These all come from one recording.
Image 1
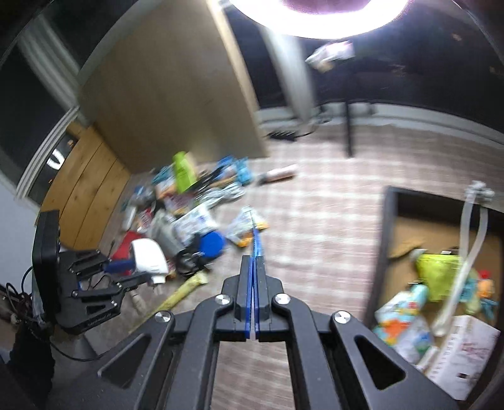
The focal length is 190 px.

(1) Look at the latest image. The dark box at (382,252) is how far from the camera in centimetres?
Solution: 19.4 cm.
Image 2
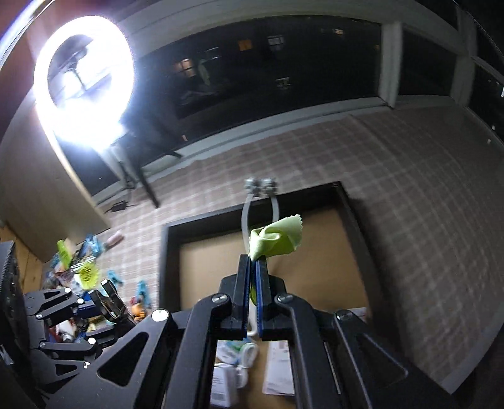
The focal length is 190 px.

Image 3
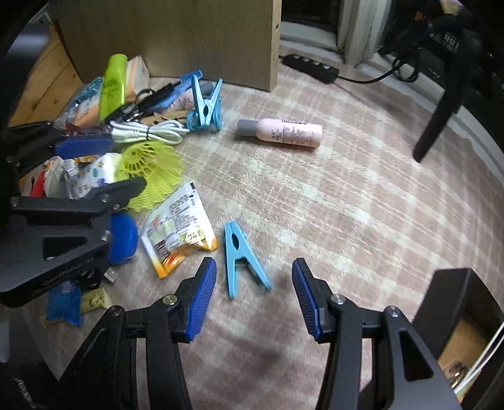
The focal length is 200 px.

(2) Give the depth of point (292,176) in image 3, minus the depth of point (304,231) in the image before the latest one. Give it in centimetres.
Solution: -14.6 cm.
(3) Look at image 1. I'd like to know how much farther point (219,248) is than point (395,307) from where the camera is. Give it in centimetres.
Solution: 15.0 cm.
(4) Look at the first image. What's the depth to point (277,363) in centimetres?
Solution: 20.6 cm.
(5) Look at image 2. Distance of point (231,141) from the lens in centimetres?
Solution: 48.3 cm.
